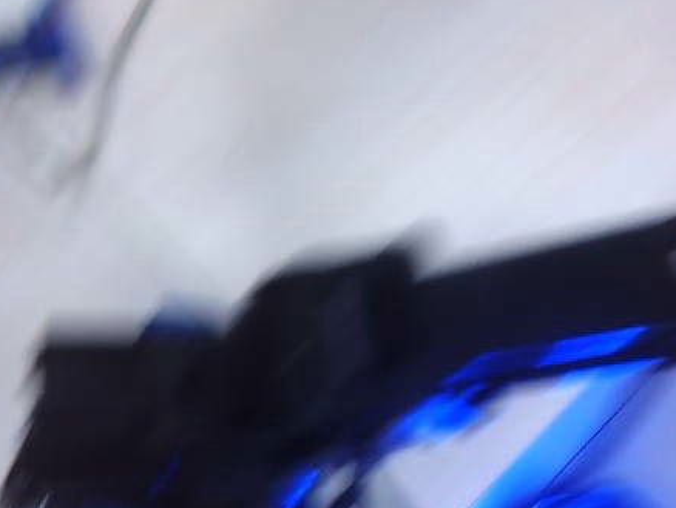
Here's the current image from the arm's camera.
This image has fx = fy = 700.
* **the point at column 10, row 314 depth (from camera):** 462 millimeters.
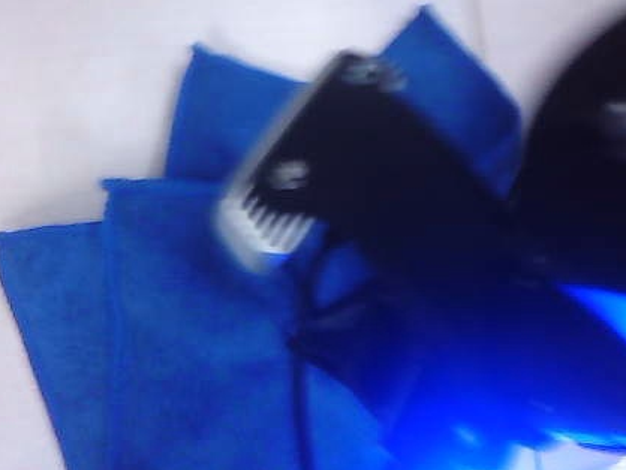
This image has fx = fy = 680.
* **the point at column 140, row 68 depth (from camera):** 278 millimeters.
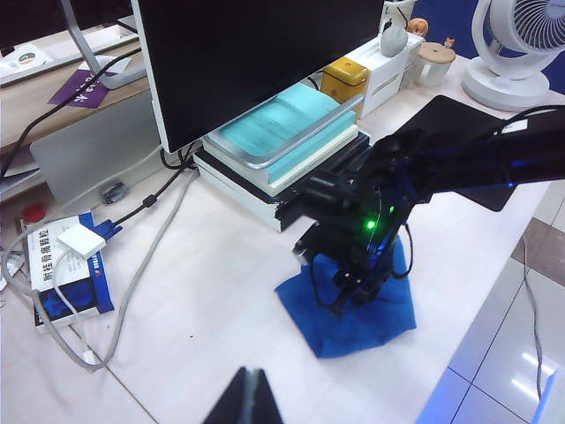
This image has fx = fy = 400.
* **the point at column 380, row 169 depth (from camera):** 398 millimeters.
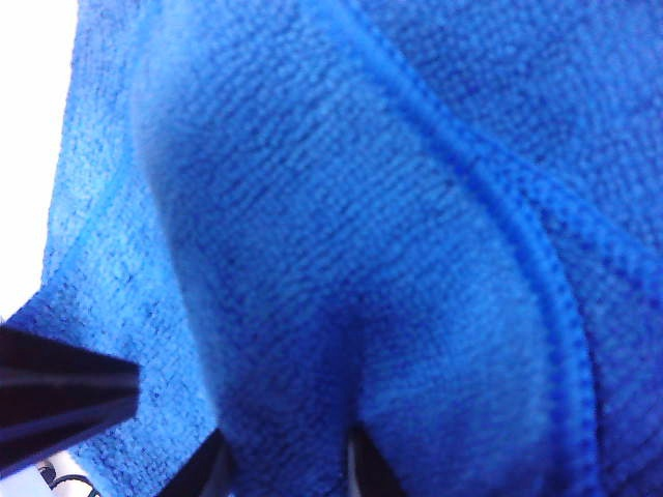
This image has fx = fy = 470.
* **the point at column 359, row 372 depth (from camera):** 90 millimeters.
